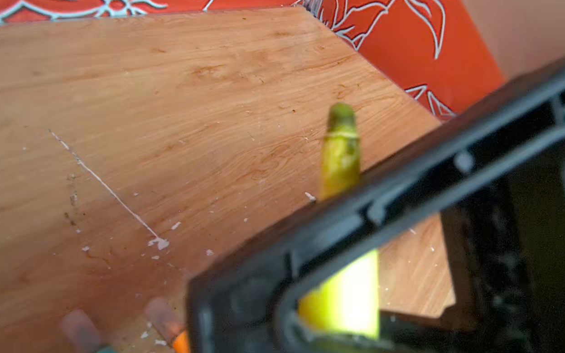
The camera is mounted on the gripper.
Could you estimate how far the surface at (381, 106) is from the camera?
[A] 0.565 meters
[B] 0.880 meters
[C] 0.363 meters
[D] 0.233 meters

A

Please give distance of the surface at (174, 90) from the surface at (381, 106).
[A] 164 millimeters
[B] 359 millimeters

B

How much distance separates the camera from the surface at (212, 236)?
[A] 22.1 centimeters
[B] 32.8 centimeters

B

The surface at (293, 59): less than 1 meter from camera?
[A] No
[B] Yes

B

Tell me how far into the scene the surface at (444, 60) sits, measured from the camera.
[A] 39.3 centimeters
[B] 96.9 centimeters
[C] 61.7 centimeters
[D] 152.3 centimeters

C

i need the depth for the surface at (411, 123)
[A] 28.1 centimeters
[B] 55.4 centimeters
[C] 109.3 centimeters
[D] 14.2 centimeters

B

